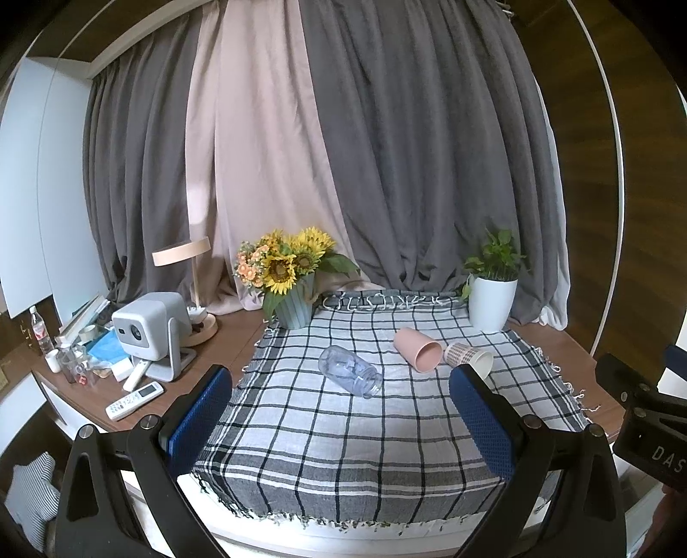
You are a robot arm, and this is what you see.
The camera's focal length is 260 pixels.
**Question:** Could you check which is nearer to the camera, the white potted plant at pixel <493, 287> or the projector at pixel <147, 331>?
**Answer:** The projector.

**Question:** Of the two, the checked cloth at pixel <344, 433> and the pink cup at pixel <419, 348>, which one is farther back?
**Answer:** The pink cup.

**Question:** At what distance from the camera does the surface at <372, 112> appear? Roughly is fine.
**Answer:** 62 cm.

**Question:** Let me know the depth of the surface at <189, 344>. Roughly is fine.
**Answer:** 67 cm.

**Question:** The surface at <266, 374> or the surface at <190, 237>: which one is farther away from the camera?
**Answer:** The surface at <190, 237>.

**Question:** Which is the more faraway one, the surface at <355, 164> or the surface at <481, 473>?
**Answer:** The surface at <355, 164>.

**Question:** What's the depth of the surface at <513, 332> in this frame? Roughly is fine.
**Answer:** 61 cm.

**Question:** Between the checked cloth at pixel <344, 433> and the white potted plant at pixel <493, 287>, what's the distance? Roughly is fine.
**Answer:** 49 cm.

